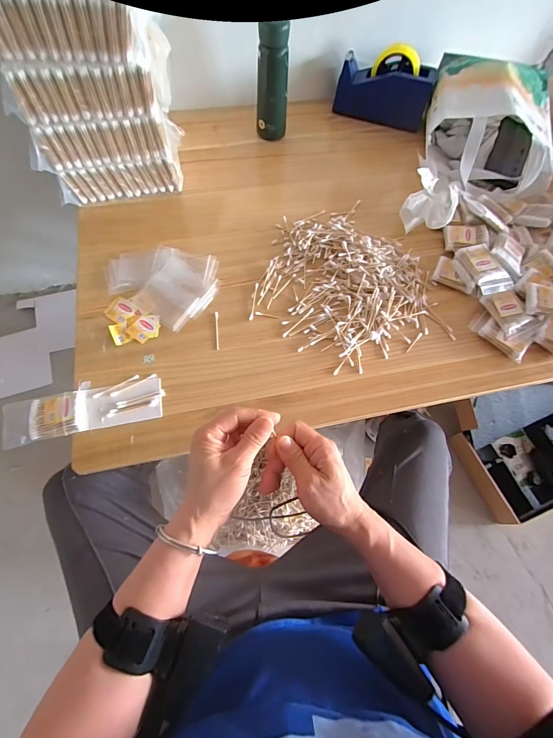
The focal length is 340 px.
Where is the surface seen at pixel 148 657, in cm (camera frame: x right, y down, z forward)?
(-9.9, 22.3, 26.1)

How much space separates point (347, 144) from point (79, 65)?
55.7 centimetres

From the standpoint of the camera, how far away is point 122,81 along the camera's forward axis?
495 millimetres

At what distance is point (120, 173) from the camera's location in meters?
0.62

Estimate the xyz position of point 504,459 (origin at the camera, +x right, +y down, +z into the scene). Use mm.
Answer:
(658, 260, 975)

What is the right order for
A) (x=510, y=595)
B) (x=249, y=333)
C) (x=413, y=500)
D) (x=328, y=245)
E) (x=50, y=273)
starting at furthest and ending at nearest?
(x=50, y=273) > (x=510, y=595) > (x=328, y=245) > (x=249, y=333) > (x=413, y=500)

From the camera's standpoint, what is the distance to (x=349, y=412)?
517mm

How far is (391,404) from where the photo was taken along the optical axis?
20.60 inches

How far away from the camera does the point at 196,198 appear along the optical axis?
68.8 centimetres

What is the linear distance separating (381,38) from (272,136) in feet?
1.00

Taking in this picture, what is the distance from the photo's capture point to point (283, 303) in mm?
584

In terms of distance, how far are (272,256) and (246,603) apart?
1.761 feet

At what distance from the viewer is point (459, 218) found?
0.66m

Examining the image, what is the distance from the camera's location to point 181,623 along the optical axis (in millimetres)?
284

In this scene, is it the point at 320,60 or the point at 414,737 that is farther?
the point at 320,60

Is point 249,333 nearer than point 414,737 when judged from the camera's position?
No

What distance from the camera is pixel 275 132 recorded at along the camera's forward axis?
2.430ft

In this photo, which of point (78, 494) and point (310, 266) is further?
point (310, 266)

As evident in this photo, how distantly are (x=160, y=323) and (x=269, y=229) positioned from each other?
279mm

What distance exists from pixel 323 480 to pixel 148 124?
616 millimetres

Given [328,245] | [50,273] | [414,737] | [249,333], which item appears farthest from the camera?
[50,273]

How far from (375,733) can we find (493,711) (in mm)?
114

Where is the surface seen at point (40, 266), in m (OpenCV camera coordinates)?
(-0.791, -0.343, 1.129)
